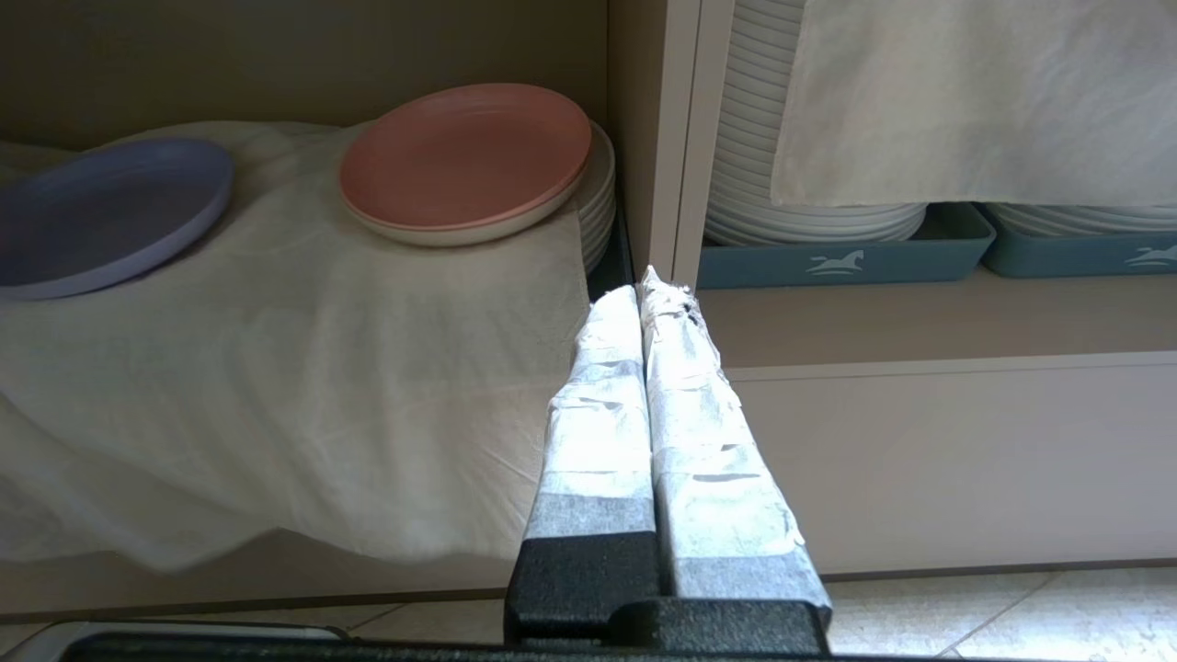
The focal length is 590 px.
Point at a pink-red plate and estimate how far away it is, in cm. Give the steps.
Pixel: (472, 157)
Edge pixels: (340, 187), (590, 143)
Size in the image = √((590 - 340)² + (187 - 143)²) = 254 px
True size ≈ 18.0 cm
Depth = focal length · true size / size in the image = 590 · 18.0 / 254 = 41.8 cm
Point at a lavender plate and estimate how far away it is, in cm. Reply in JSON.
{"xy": [99, 217], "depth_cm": 44.4}
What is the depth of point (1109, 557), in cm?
66.7
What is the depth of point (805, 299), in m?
0.454
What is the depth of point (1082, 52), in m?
0.351
